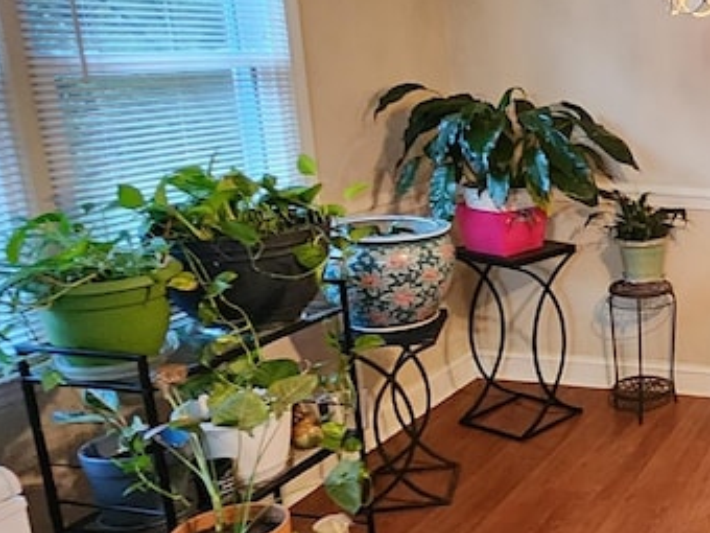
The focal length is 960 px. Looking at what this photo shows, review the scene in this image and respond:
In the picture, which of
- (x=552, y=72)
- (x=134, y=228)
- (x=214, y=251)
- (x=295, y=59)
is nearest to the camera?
(x=214, y=251)

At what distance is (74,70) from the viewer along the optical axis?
7.87 ft

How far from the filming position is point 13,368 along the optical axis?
2.10 meters

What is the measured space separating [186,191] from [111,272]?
33 centimetres

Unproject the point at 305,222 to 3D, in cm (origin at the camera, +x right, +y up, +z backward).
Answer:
(-11, 10, -230)

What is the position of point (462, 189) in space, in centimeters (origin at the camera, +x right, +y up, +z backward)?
(39, 28, -343)

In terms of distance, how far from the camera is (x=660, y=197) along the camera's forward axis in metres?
3.60

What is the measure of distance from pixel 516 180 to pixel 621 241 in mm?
513

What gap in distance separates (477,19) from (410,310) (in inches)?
60.0

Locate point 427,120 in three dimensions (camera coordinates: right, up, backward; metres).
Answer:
(0.26, 0.52, -3.45)

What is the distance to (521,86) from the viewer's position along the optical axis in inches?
148

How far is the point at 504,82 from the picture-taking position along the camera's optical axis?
3805mm

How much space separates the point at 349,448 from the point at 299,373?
0.94 feet

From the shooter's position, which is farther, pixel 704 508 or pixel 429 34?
pixel 429 34

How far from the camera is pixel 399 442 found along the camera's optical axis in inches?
141

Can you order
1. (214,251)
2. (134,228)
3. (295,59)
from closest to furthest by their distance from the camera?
(214,251)
(134,228)
(295,59)

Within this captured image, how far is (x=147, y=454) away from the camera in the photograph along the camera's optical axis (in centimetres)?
205

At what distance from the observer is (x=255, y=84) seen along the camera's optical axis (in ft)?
9.75

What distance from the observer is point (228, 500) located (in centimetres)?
216

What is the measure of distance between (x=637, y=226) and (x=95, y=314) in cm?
219

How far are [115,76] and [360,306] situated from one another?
2.95 ft

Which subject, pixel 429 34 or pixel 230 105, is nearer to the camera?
pixel 230 105

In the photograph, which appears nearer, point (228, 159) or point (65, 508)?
point (65, 508)
